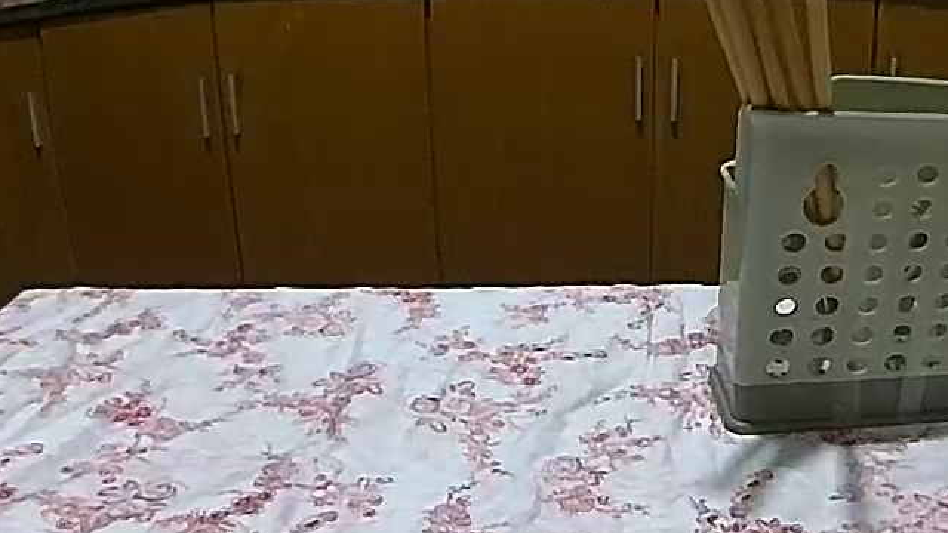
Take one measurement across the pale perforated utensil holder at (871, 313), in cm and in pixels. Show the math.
Real size ≈ 15.7 cm
Edge pixels: (872, 424), (889, 77)
Apparent size = √((889 - 872)² + (424 - 77)²) = 347 px
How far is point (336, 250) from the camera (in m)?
1.624
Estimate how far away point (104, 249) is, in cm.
161.6
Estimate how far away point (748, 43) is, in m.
0.314
